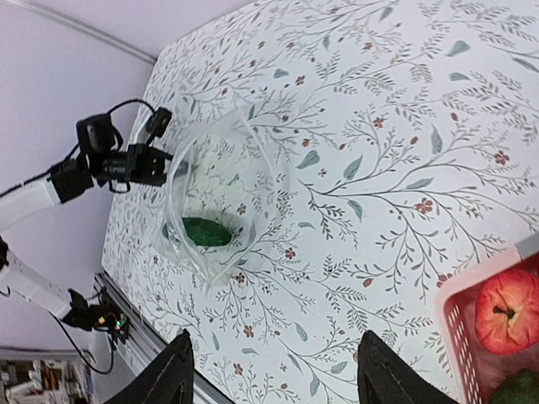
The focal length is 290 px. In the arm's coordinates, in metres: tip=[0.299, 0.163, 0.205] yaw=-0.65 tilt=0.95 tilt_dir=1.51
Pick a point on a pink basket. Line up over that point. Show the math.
Pink basket: pixel (480, 370)
Where the gripper would land: (404, 301)
Offset right in the image ~ 0.074 m
Offset up in the image ~ -0.073 m
Image right, in the arm's axes = (cos(yaw), sin(yaw)) = (cos(-0.65), sin(-0.65)) = (0.796, -0.605)
Image up, in the arm's axes = (-sin(yaw), cos(yaw)) = (0.605, 0.796)
Move = offset right * image right + offset up * image up = 0.074 * (0.796, -0.605) + (-0.073) * (0.605, 0.796) = (0.015, -0.103) m
New position = tip + move = (0.299, 0.163) + (0.015, -0.103) = (0.314, 0.060) m
Distance to move = sqrt(0.015**2 + (-0.103)**2) = 0.104 m
Lined up already (within 0.02 m)? 0.104 >= 0.02, so no
